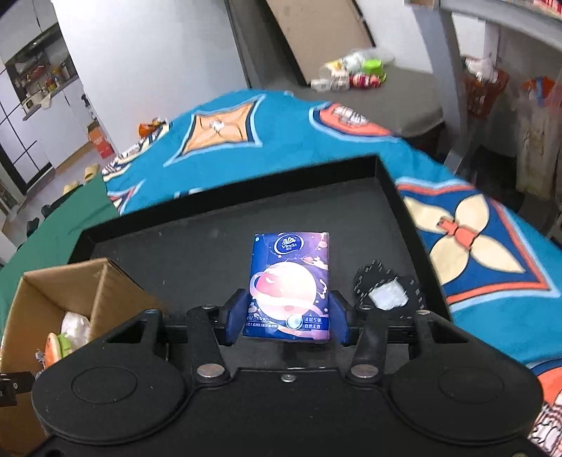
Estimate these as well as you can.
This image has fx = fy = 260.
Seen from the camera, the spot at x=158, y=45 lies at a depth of 96 centimetres.
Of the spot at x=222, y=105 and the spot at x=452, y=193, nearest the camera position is the spot at x=452, y=193.
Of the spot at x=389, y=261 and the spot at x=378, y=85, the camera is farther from the spot at x=378, y=85.
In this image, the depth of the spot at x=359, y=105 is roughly 45 centimetres.
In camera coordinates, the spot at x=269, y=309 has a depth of 13 centimetres.
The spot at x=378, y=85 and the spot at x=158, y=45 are 115 centimetres apart.
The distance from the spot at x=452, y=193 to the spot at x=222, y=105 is 46 centimetres.
